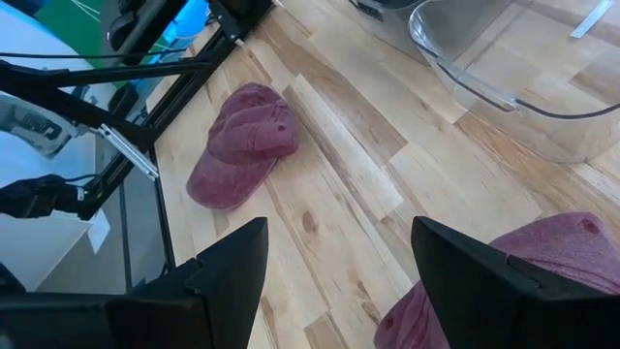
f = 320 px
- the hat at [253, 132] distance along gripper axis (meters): 0.315
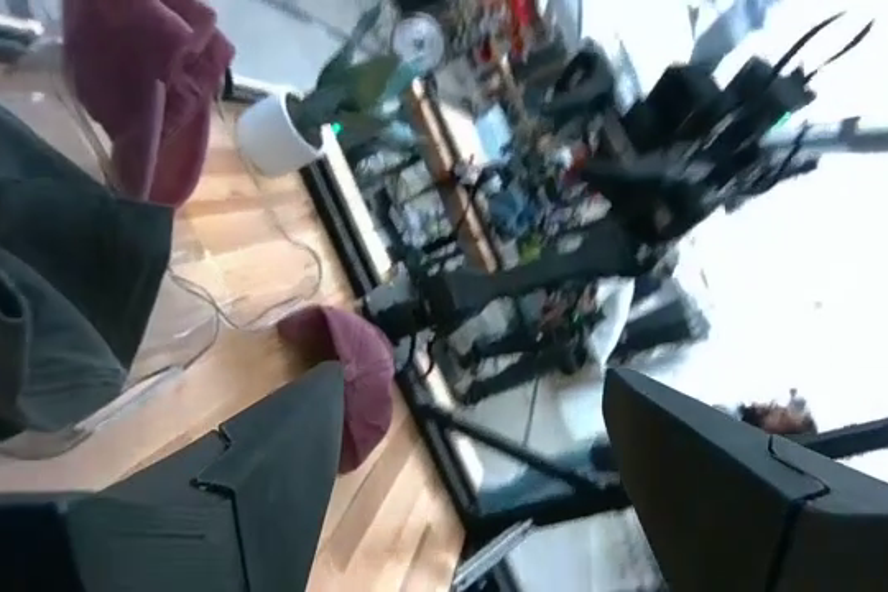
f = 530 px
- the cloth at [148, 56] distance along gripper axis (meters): 0.265
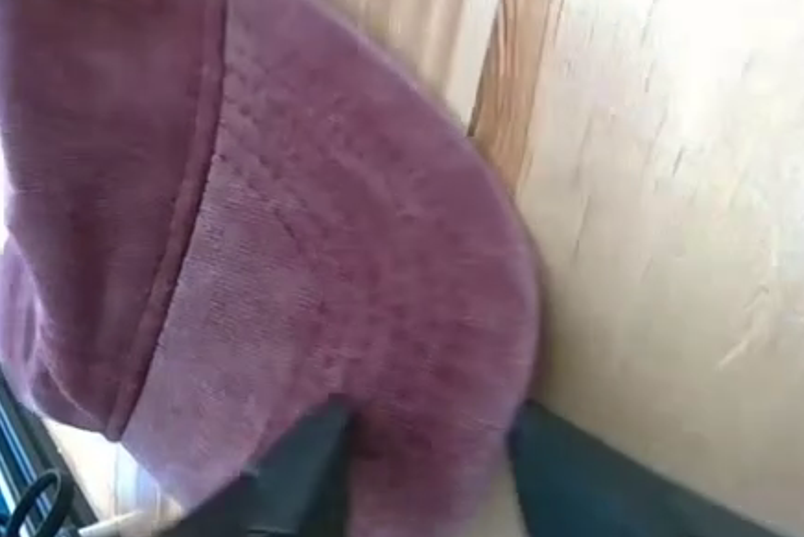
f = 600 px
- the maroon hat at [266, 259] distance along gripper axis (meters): 0.024
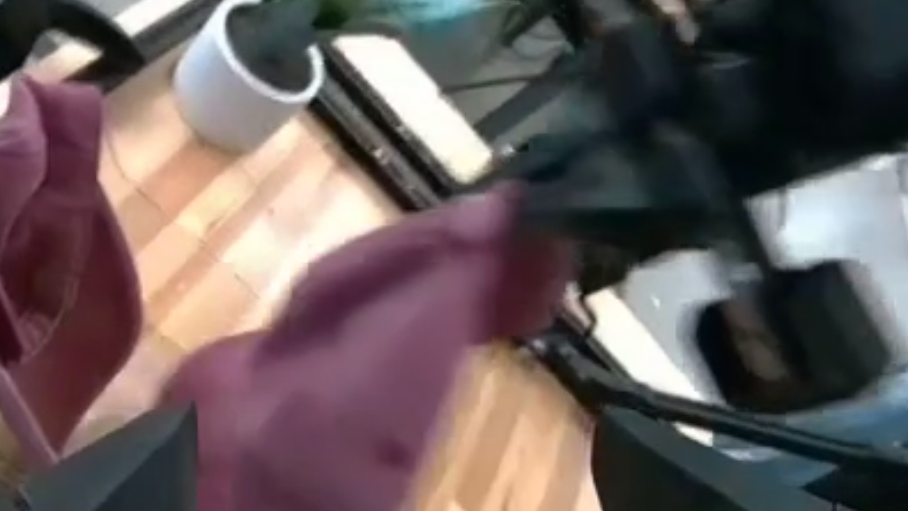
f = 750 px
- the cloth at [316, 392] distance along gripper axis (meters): 0.126
